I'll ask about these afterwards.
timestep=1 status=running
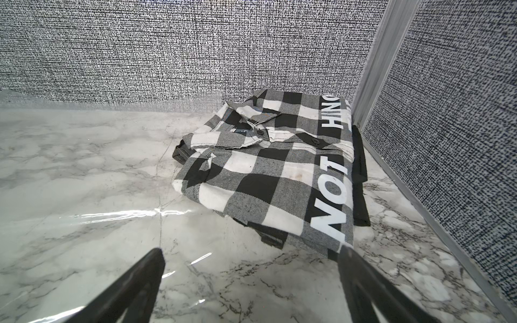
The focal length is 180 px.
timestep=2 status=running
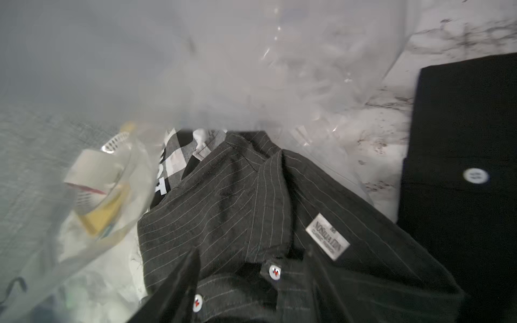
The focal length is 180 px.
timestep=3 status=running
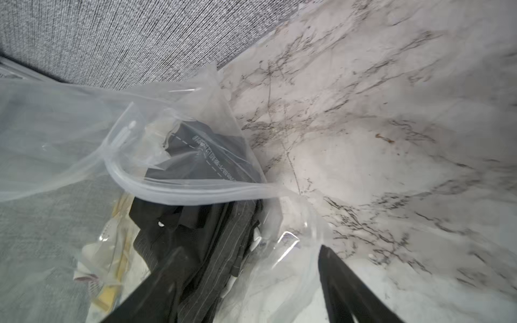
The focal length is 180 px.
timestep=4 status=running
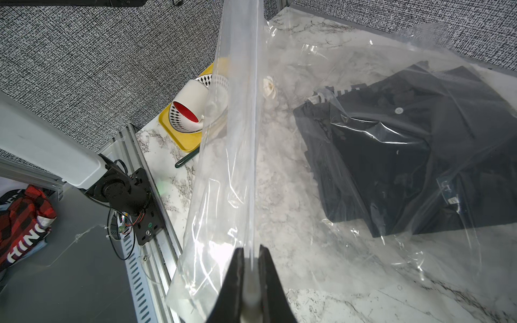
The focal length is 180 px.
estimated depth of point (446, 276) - 261 millimeters
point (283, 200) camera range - 374 millimeters
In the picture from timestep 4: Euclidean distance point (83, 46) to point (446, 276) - 883 millimeters
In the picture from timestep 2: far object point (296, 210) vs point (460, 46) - Point (460, 46)
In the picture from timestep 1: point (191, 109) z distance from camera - 463 millimeters
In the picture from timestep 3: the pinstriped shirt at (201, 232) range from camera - 244 millimeters
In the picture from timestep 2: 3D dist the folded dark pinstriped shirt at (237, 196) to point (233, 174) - 29 millimeters
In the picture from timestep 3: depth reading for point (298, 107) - 281 millimeters
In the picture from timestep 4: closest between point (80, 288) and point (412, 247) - Point (412, 247)
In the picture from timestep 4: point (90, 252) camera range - 460 millimeters
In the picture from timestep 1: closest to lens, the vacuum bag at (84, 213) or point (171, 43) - The vacuum bag at (84, 213)
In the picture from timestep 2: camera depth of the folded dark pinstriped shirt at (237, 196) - 229 millimeters
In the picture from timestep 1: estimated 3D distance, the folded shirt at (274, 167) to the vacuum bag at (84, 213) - 249 millimeters
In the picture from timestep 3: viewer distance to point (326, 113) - 246 millimeters
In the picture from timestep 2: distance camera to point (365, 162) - 212 millimeters
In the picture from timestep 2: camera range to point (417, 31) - 254 millimeters
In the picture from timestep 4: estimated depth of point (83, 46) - 485 millimeters
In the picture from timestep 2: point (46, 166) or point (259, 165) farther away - Point (46, 166)
